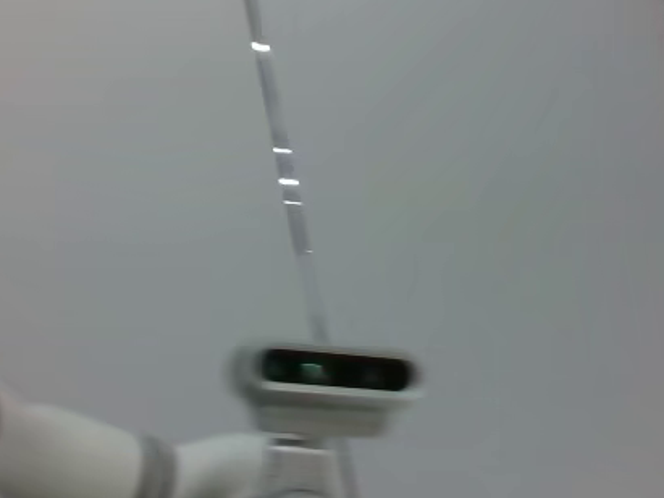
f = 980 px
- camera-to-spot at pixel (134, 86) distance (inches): 33.6
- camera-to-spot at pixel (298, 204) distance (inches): 34.2
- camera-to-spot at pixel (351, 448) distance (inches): 33.6
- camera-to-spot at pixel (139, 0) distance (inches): 33.6
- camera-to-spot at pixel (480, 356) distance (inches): 34.6
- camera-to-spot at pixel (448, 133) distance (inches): 34.9
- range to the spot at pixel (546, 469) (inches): 34.5
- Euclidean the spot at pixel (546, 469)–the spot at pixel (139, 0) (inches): 21.5
